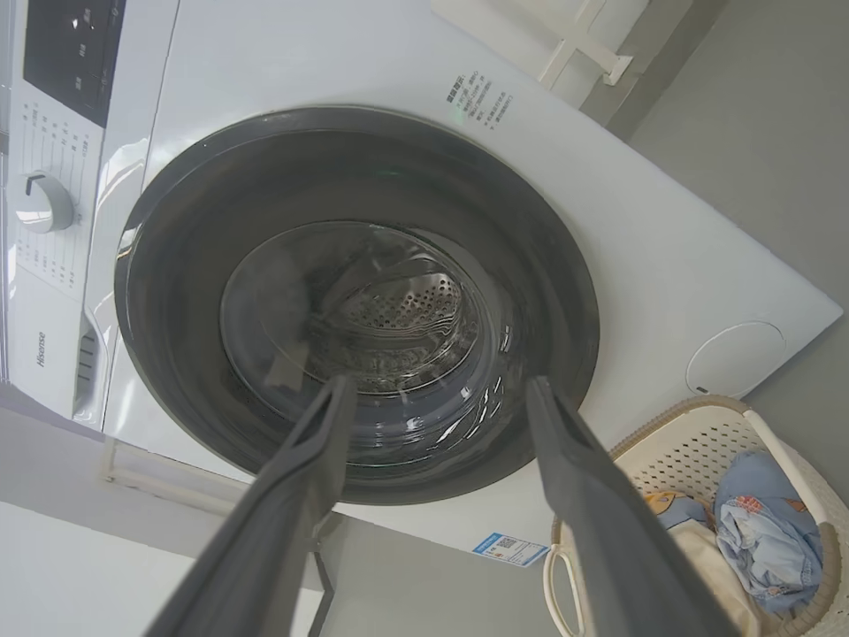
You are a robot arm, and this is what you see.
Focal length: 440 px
The control dial is roughly five centimetres across.
The distance between the lens and the control dial is thirty-eight centimetres.
